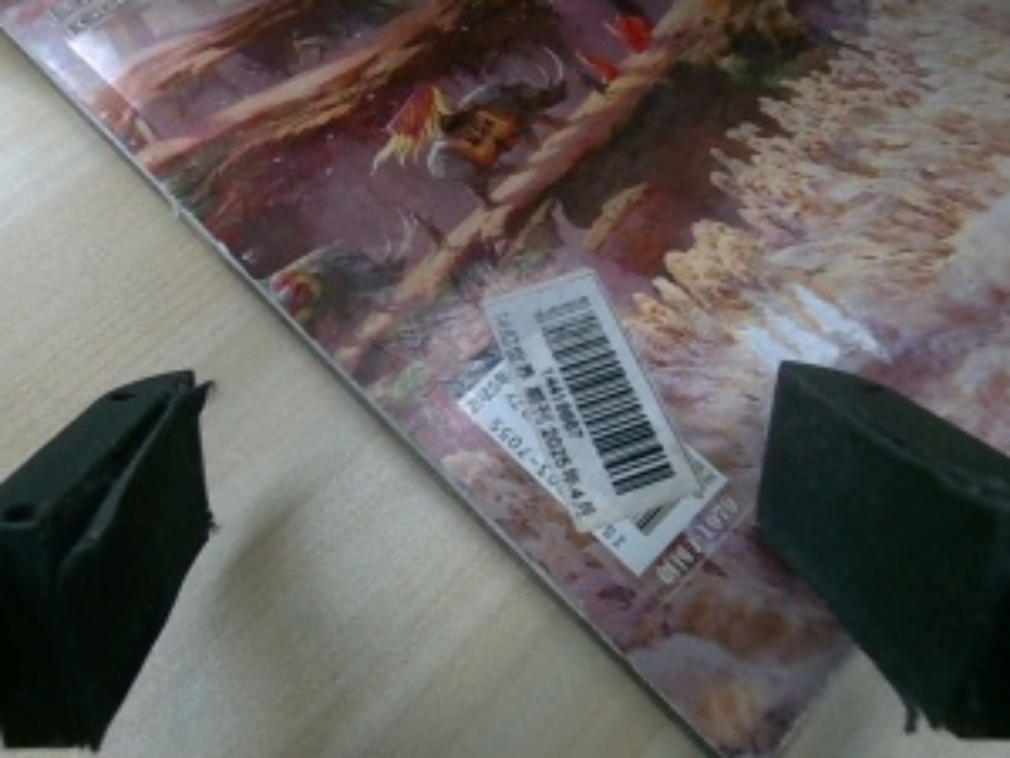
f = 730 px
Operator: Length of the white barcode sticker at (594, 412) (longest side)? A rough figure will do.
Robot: roughly 39 mm
